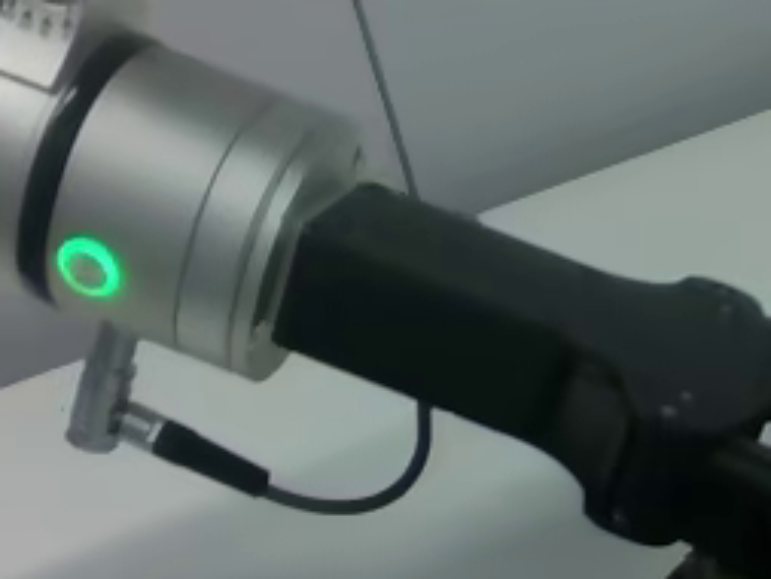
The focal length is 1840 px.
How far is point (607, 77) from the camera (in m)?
0.838
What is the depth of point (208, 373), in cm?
65.5
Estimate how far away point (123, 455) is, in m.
0.599
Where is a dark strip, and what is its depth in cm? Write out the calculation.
Location: (117, 50)
Endpoints: (22, 278), (120, 31)
Apparent span = sqrt((120 - 22)**2 + (278 - 31)**2) = 266 px
Real span ~ 5.4 cm
Distance from the camera = focal length * real span / apparent span = 1840 * 5.4 / 266 = 37.4 cm
